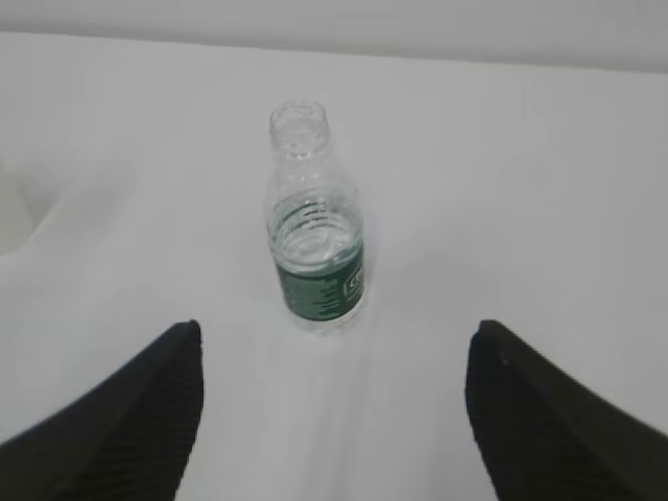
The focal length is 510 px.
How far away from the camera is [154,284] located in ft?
1.34

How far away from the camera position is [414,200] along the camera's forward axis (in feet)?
1.47

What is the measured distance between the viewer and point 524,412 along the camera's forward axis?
91mm

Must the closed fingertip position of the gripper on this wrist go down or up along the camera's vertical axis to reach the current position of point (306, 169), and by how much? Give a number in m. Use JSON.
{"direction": "up", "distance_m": 0.059}

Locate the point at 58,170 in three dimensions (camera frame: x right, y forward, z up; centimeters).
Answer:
(-27.0, 50.3, 6.0)

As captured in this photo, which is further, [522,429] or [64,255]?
[64,255]

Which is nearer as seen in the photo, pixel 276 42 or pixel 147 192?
pixel 147 192

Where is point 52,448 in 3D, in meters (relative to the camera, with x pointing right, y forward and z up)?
(-0.038, 0.069, -0.029)

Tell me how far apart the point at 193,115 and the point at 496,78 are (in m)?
0.33

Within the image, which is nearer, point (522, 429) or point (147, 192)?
point (522, 429)

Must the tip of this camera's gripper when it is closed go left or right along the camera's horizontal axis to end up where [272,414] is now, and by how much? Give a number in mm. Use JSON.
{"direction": "left", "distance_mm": 40}

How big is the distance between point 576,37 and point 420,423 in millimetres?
444

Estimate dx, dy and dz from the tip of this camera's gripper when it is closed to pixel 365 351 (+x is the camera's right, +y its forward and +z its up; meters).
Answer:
(0.022, 0.238, -0.058)

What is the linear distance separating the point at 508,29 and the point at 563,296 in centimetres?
32.5

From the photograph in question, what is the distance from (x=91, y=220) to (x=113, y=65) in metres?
0.25

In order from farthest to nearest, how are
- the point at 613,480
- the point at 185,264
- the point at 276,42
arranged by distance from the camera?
1. the point at 276,42
2. the point at 185,264
3. the point at 613,480

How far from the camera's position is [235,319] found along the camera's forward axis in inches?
15.06

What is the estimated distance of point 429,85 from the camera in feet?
1.81

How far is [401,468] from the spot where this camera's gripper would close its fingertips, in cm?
22.4

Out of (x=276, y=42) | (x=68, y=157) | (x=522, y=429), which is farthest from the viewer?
(x=276, y=42)

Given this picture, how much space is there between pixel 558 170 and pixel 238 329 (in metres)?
0.31

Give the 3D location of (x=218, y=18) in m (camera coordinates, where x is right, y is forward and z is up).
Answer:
(-0.146, 0.638, 0.265)

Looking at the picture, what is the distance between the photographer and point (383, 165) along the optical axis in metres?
0.48

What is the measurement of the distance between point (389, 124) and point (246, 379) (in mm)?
290

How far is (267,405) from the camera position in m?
0.34

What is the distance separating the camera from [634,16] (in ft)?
1.69

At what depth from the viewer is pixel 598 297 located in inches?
14.69
